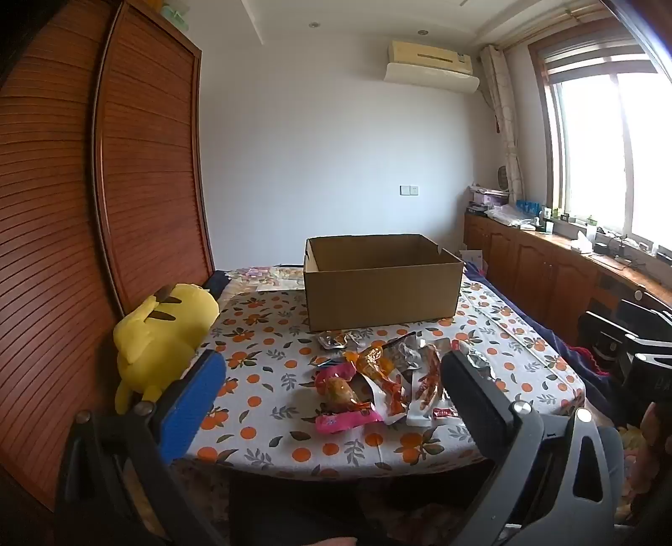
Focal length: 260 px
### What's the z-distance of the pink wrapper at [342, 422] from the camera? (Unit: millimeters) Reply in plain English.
The z-distance from the camera to the pink wrapper at [342, 422] is 259 millimeters.

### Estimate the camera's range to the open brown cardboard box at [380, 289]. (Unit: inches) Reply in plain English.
From the viewpoint of this photo, the open brown cardboard box at [380, 289] is 17.8 inches away.

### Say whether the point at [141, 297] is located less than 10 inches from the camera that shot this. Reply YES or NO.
NO

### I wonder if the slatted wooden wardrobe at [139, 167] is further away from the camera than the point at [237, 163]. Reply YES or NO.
NO

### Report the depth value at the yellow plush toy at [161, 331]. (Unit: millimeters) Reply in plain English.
From where the picture was taken, the yellow plush toy at [161, 331] is about 567 millimeters away.

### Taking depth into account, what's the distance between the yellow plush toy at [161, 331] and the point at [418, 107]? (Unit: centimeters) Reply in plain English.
The yellow plush toy at [161, 331] and the point at [418, 107] are 242.0 centimeters apart.

